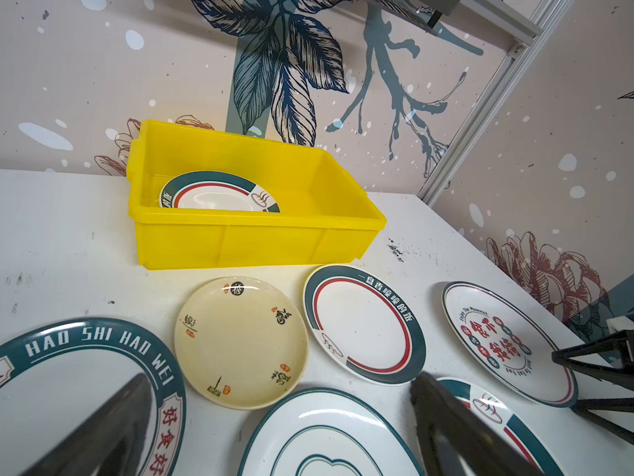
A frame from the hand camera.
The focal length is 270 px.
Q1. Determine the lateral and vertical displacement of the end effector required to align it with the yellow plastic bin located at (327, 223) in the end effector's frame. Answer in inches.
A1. The sideways and vertical offset from the gripper's axis to the yellow plastic bin located at (327, 223) is 2.8 inches right and 2.9 inches down.

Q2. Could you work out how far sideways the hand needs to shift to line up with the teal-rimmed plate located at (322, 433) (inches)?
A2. Roughly 1.7 inches right for the teal-rimmed plate located at (322, 433).

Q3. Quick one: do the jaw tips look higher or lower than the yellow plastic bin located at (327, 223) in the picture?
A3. In the picture, the jaw tips appear lower than the yellow plastic bin located at (327, 223).

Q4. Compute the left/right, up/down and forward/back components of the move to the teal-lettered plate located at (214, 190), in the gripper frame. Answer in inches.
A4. The hand-frame displacement from the fingertips to the teal-lettered plate located at (214, 190) is 4.5 inches left, 2.7 inches down and 16.2 inches forward.

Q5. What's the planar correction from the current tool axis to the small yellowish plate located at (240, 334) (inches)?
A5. In the end effector's frame, pointing the fingers straight at the small yellowish plate located at (240, 334) calls for a shift of 1.7 inches left and 6.1 inches down.

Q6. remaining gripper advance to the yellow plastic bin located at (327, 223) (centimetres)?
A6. Roughly 28.2 centimetres ahead of the tips.

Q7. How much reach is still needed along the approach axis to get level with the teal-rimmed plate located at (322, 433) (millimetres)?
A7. Around 89 millimetres to go.

